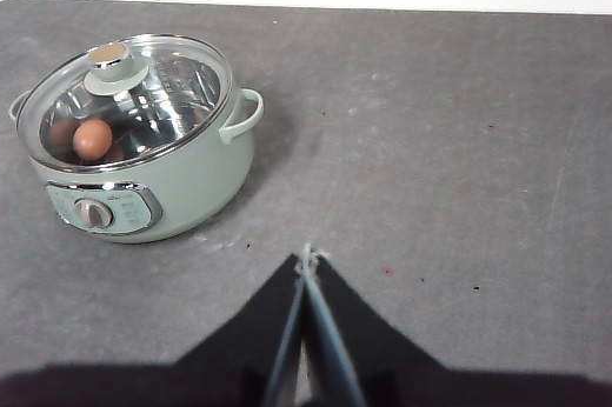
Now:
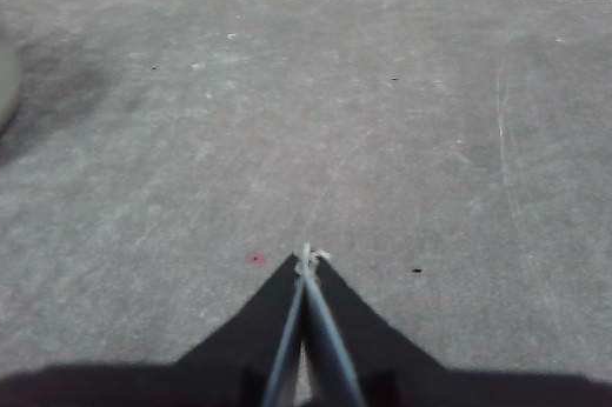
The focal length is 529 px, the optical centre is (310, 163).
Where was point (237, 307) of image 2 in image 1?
[378, 299]
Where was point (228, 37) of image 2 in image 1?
[373, 78]
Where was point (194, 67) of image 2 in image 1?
[350, 112]
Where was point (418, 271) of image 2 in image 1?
[477, 288]
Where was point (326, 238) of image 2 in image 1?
[427, 262]
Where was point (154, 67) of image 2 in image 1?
[324, 112]
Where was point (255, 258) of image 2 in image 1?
[387, 271]
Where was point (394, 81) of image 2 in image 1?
[490, 128]
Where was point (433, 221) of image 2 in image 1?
[493, 255]
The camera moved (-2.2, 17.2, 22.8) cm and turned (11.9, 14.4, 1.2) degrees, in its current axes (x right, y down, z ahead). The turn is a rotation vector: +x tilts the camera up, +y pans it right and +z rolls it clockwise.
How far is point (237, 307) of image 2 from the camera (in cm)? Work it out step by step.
In image 1: (378, 299)
Lens distortion: small
With the camera's turn undone = (378, 299) rotated by (-11.9, -14.4, -1.2) degrees = (248, 425)
Disparity in y = 425 - 307 = 118 px
Pixels from centre = 425 - 163 = 262 px
Depth = (focal length * move down - pixels from centre * move ahead) / disparity = (529 * 17.2 - 262 * 22.8) / 118 = (9098.8 - 5973.6) / 118 = 3125.2 / 118 = 26.5 cm
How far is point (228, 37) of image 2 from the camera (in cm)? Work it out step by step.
In image 1: (373, 78)
Lens distortion: small
With the camera's turn undone = (373, 78) rotated by (-11.9, -14.4, -1.2) degrees = (238, 189)
Disparity in y = 189 - 37 = 152 px
Pixels from centre = 189 - 163 = 26 px
Depth = (focal length * move down - pixels from centre * move ahead) / disparity = (529 * 17.2 - 26 * 22.8) / 152 = (9098.8 - 592.8) / 152 = 8506 / 152 = 56.0 cm
